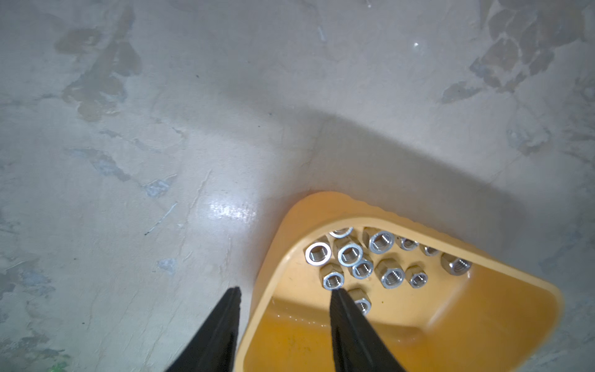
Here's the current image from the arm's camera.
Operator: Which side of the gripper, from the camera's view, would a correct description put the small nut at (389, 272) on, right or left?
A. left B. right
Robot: B
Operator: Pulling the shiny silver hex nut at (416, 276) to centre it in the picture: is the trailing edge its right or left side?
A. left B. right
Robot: B
